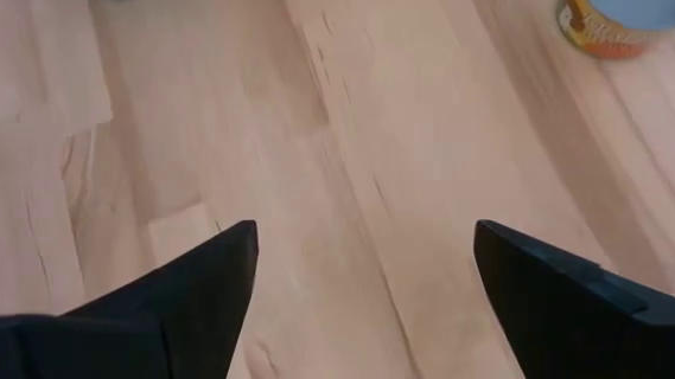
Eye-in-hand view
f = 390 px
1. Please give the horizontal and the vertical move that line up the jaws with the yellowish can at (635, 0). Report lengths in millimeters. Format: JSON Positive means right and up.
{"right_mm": 149, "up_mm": 69}
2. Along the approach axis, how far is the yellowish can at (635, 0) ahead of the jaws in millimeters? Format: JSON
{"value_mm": 125}
